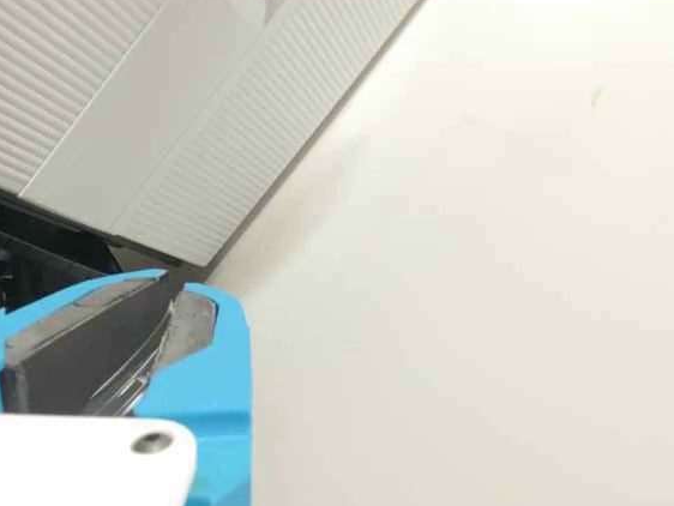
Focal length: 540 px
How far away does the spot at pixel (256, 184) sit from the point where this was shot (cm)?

51.6

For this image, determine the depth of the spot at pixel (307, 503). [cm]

41.5

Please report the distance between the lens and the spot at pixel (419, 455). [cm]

38.2

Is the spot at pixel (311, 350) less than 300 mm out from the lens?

No

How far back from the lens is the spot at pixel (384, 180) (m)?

0.474

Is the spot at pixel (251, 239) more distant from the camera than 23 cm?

Yes

